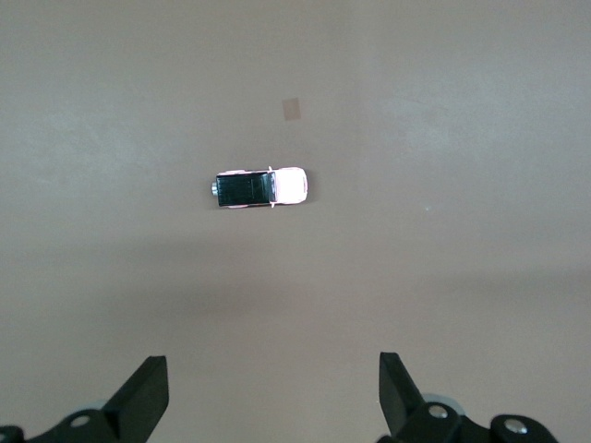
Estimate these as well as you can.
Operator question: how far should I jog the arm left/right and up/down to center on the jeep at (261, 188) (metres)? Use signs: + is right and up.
-0.041, 0.084
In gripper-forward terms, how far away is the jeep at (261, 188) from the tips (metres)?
0.341
